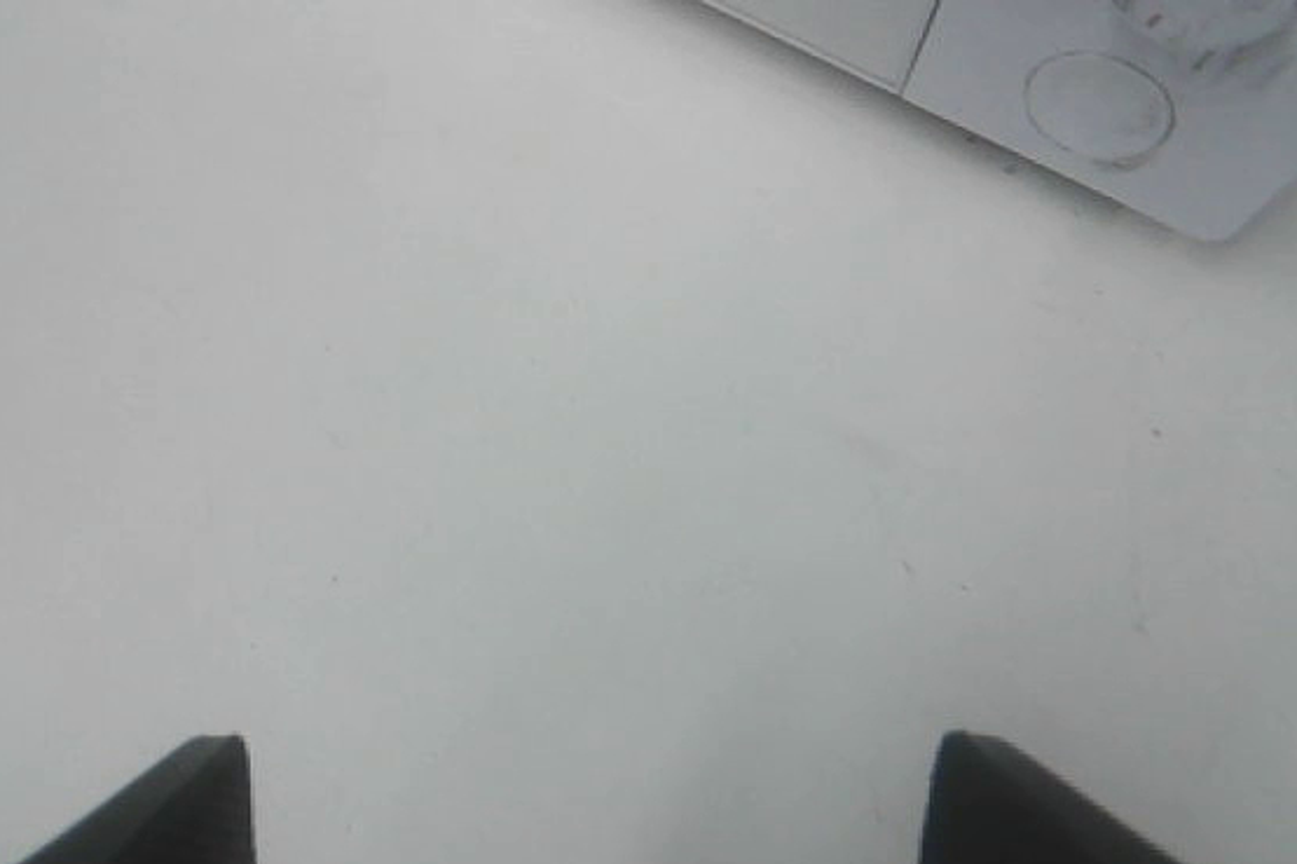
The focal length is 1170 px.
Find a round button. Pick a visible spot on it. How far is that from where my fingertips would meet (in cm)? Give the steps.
Where the fingertips would meet: at (588, 821), depth ≈ 12.0 cm
Round button: at (1099, 104), depth ≈ 29.0 cm
Forward = object depth - fingertip depth = 29.0 - 12.0 = 17.0 cm
Right of the fingertips ≈ 12.6 cm
Down from the fingertips ≈ -13.3 cm
Distance = sqrt(forward^2 + right^2 + down^2) = sqrt(17.0^2 + 12.6^2 + (-13.3)^2) = 25.0 cm
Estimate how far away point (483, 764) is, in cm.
30.0
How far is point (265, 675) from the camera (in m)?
0.307
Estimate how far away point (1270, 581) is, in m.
0.308
